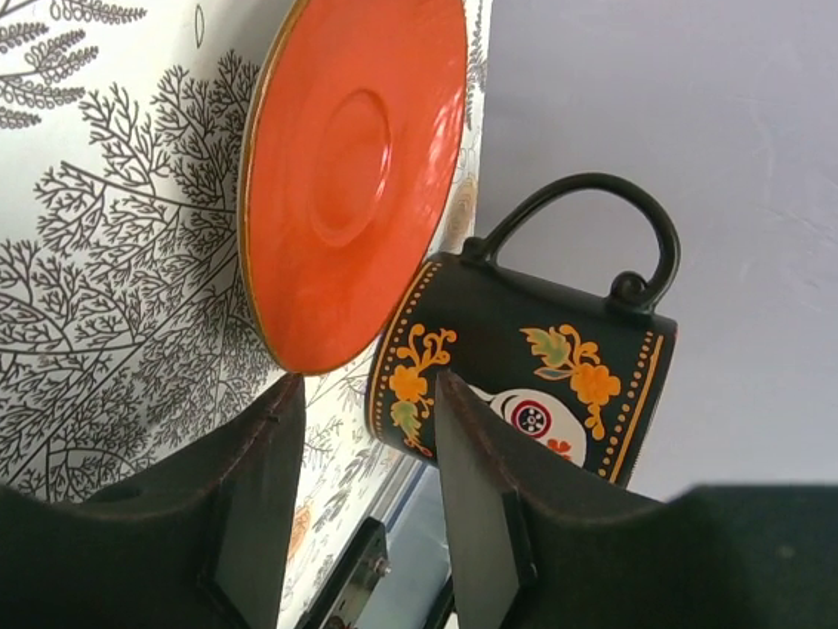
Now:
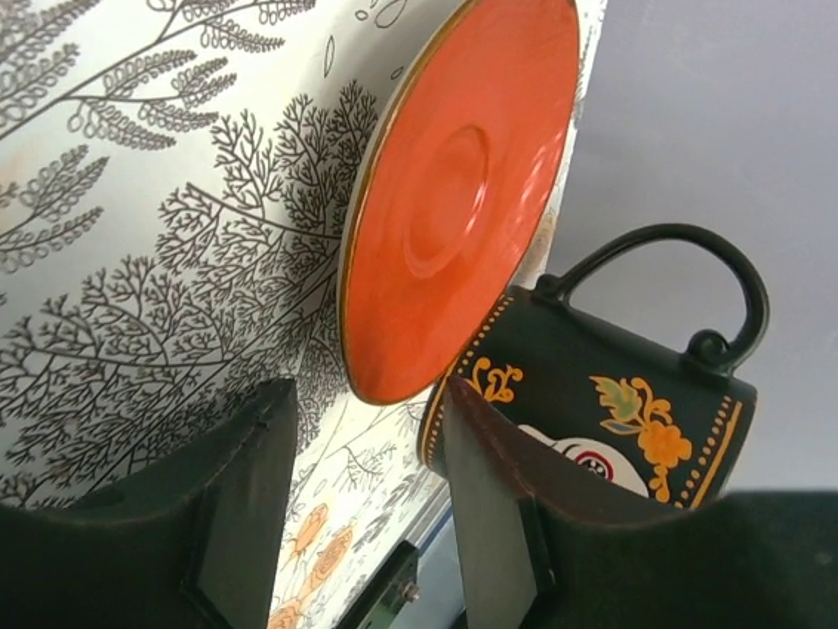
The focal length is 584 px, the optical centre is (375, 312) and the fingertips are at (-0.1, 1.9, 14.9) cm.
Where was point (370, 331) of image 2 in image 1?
[285, 304]
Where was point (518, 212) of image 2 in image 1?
[429, 174]
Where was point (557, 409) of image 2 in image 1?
[492, 364]
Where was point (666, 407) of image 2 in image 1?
[594, 349]
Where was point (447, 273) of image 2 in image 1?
[363, 240]
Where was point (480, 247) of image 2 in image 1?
[394, 212]
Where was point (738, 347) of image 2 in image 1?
[655, 284]
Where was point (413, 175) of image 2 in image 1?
[306, 140]
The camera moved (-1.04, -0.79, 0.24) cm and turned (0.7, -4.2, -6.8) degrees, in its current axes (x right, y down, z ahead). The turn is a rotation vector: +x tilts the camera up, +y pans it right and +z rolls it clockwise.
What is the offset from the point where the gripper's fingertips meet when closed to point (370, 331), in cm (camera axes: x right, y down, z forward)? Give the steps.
In image 1: (285, 304)
Lens distortion: small
Corrected for the turn = (285, 304) rotated by (-0.7, 4.2, 6.8) degrees = (329, 303)
Parallax in x = 329 - 370 = -41 px
Pixels from centre = 329 - 375 = -46 px
Depth = (focal length * move right - pixels from centre * move ahead) / parallax = (584 * (-1.04) - (-46) * 0.24) / (-41) = (-607.36 - (-11.04)) / (-41) = -596.32 / (-41) = 14.5 cm
Right of the camera = (x - centre x) * depth / focal length = (370 - 375) * 14.5 / 584 = -0.1 cm
Down from the camera = (y - centre y) * depth / focal length = (331 - 312) * 14.5 / 584 = 0.5 cm
From the fingertips = (right, down, depth) - fingertips = (-0.1, 0.5, 14.5) - (-0.1, 1.9, 14.9) = (0.0, -1.4, -0.4) cm
Between the fingers? maybe
